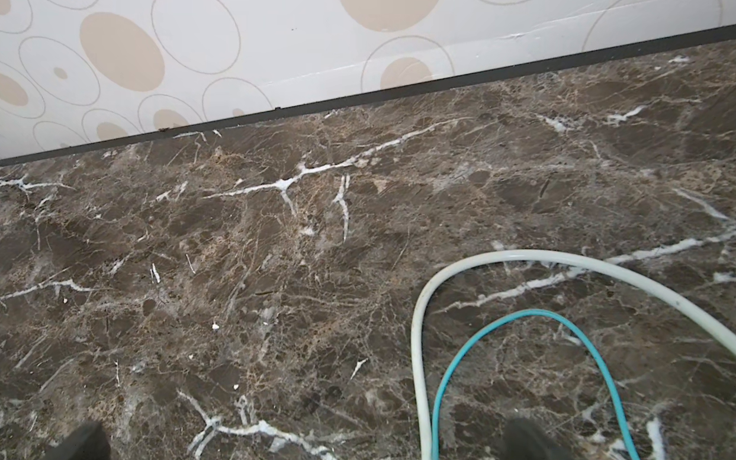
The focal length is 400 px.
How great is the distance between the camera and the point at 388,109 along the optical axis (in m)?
0.43

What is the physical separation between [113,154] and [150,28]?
185mm

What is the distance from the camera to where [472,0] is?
39.6cm

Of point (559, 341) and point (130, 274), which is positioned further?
point (130, 274)

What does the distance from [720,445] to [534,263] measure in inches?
4.94

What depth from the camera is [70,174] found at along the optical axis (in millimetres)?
513

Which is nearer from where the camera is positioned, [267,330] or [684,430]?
[684,430]

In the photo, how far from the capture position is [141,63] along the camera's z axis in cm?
46.1

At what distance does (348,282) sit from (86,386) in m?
0.27

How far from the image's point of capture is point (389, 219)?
14.16 inches

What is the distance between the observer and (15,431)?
33.4 cm

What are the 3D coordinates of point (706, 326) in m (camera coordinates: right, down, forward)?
(0.181, 0.049, 0.252)

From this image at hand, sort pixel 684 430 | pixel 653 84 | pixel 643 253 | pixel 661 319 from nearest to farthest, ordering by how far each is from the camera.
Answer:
pixel 684 430, pixel 661 319, pixel 643 253, pixel 653 84

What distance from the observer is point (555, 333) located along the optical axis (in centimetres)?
28.9

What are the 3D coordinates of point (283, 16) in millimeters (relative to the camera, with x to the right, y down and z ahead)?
(-92, -215, 411)

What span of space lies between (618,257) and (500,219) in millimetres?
77

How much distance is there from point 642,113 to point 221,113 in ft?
1.49

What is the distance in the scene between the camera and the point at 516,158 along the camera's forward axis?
0.36 metres

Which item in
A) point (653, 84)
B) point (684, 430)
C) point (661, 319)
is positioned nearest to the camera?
point (684, 430)

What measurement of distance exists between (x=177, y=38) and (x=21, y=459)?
0.43m

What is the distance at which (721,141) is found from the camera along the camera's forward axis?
33.0cm

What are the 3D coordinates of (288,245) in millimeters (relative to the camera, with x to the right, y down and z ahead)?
(-77, 13, 369)

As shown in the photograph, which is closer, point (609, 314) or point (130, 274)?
point (609, 314)
